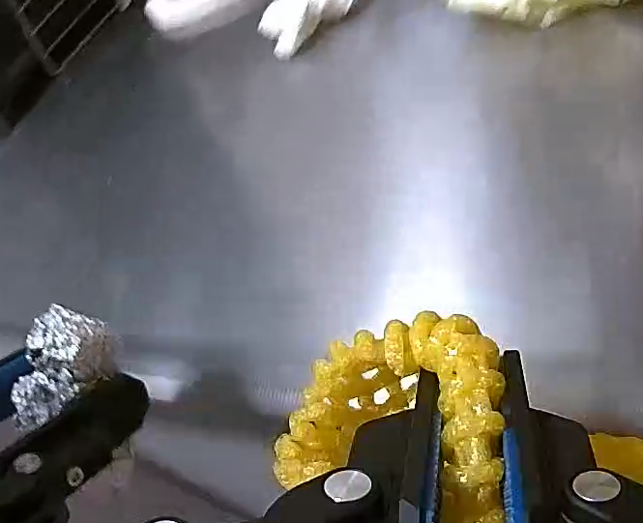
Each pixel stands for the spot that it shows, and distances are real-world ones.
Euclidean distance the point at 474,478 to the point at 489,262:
0.11m
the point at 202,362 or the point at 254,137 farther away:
the point at 254,137
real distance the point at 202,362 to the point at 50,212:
0.18m
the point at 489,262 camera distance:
0.19m
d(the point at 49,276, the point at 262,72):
0.16m
